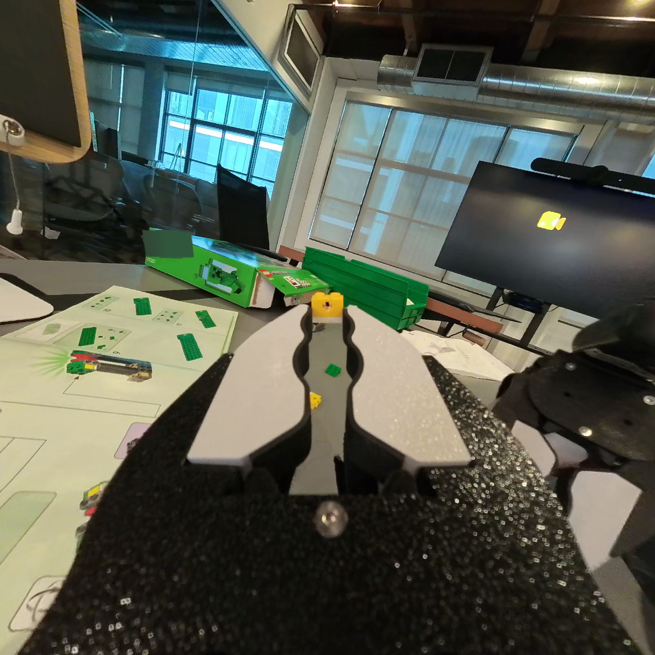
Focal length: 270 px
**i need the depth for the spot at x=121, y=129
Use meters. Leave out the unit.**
4.561

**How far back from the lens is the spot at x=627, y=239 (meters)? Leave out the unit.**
2.179

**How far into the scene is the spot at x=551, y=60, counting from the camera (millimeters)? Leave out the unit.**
2887

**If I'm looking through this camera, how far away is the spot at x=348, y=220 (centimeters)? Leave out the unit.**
438.6

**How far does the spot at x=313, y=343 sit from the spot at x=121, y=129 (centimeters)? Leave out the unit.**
627.8

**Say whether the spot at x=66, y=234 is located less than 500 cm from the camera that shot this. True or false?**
true

